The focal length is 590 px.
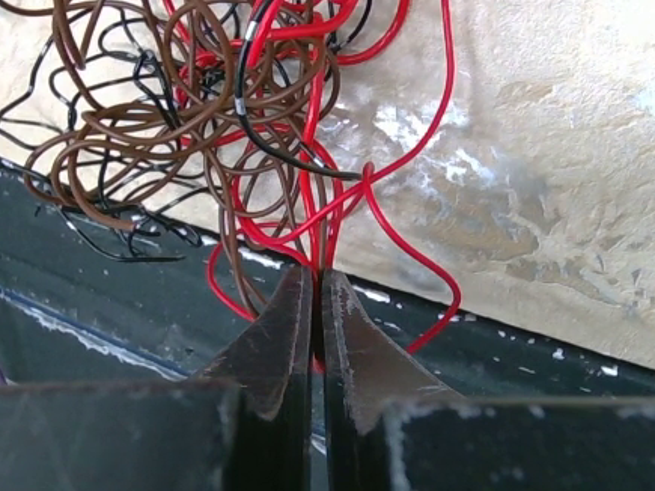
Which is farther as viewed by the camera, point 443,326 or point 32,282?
point 32,282

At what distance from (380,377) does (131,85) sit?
172 millimetres

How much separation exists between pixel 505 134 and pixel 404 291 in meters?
0.06

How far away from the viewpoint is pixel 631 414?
33 mm

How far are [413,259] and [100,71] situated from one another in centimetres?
13.7

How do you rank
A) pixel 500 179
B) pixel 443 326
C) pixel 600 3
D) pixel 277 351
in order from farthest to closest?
pixel 443 326, pixel 500 179, pixel 600 3, pixel 277 351

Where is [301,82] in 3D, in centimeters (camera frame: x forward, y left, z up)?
(15.4, 0.7, 4.3)

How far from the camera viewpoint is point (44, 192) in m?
0.25

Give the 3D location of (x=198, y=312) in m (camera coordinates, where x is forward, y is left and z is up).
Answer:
(0.233, 0.051, -0.026)

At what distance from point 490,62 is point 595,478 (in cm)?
14.4

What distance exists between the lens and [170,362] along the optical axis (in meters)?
0.25

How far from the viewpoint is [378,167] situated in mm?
182

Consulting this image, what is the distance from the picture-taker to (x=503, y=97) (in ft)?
0.52

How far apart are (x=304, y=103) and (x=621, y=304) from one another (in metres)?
0.10

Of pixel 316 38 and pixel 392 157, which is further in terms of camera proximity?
pixel 392 157

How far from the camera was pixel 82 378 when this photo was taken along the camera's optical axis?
0.27m

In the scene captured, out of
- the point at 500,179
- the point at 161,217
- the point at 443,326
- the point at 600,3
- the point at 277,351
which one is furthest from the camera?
the point at 161,217

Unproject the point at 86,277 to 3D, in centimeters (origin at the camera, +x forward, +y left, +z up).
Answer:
(25.7, 10.4, -1.4)

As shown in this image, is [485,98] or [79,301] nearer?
[485,98]

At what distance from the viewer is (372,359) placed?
0.294 feet

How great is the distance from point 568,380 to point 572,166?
6.3 cm

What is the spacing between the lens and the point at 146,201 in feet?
0.75

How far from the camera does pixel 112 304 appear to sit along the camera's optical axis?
0.25 m
